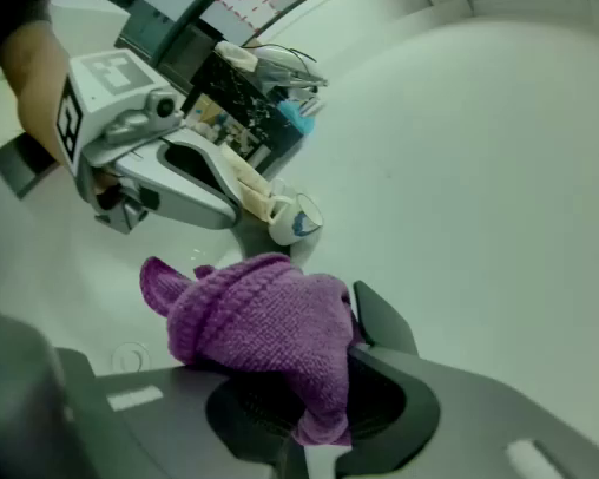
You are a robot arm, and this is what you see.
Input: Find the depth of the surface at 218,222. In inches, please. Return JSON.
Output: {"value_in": 5.5}
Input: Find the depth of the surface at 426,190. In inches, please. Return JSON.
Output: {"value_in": 8.7}
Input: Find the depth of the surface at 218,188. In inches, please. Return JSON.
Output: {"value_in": 5.7}
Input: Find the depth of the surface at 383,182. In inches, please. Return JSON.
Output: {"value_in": 11.6}
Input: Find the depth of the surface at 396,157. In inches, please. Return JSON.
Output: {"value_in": 11.8}
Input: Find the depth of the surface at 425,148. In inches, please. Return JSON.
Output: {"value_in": 10.2}
